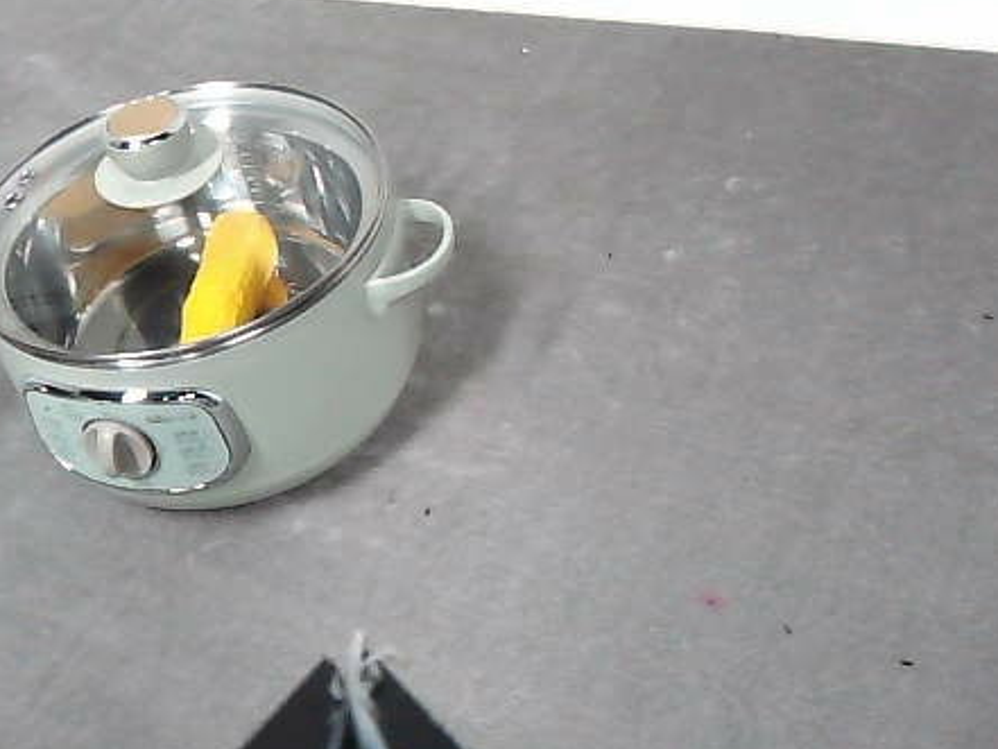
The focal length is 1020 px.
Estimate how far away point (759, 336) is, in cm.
61.0
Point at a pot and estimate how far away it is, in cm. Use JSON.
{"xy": [78, 256], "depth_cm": 62.3}
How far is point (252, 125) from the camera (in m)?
0.59
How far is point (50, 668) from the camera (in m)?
0.55
